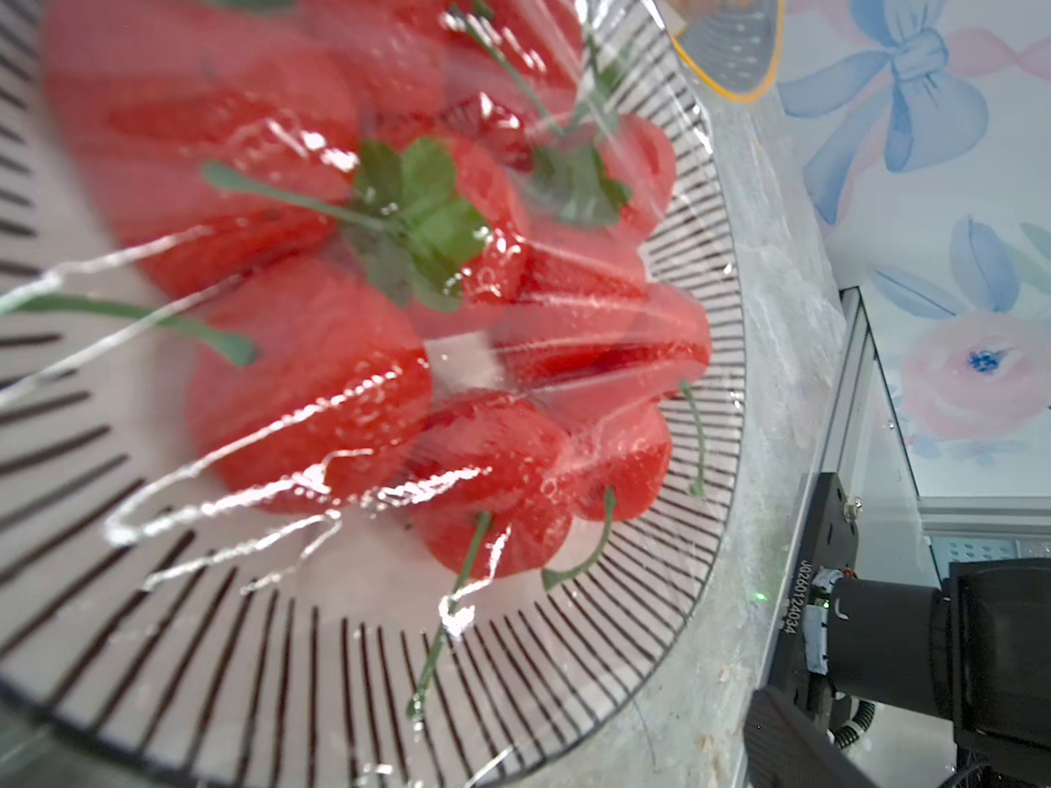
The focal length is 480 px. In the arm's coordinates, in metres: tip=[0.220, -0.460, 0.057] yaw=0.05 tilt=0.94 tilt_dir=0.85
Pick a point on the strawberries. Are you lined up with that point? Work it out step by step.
Strawberries: at (325, 386)
Where the gripper would land if lowered straight down: (444, 659)
Gap right in the picture ≈ -0.044 m
Gap up in the picture ≈ 0.055 m
Picture right, in the arm's axes = (cos(yaw), sin(yaw)) = (cos(0.05), sin(0.05)) = (0.999, 0.050)
Picture up, in the arm's axes = (-sin(yaw), cos(yaw)) = (-0.050, 0.999)
Move = gap right × picture right + gap up × picture up = -0.044 × (0.999, 0.050) + 0.055 × (-0.050, 0.999) = (-0.047, 0.053) m
Goal = tip + move = (0.220, -0.460) + (-0.047, 0.053) = (0.173, -0.407) m
Distance to move = √((-0.047)² + 0.053²) = 0.071 m
Lined up (within 0.02 m)? 0.071 ≥ 0.02, so no
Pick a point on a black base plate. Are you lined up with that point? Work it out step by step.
Black base plate: at (796, 597)
Where the gripper would land if lowered straight down: (444, 659)
Gap right in the picture ≈ 0.233 m
Gap up in the picture ≈ -0.012 m (as if seen from straight overhead; perspective puts the point's pixel above the landing spot)
Picture right, in the arm's axes = (cos(yaw), sin(yaw)) = (cos(0.05), sin(0.05)) = (0.999, 0.050)
Picture up, in the arm's axes = (-sin(yaw), cos(yaw)) = (-0.050, 0.999)
Move = gap right × picture right + gap up × picture up = 0.233 × (0.999, 0.050) + (-0.012) × (-0.050, 0.999) = (0.233, 0.000) m
Goal = tip + move = (0.220, -0.460) + (0.233, 0.000) = (0.453, -0.460) m
Distance to move = √(0.233² + 0.000²) = 0.233 m
Lined up (within 0.02 m)? 0.233 ≥ 0.02, so no
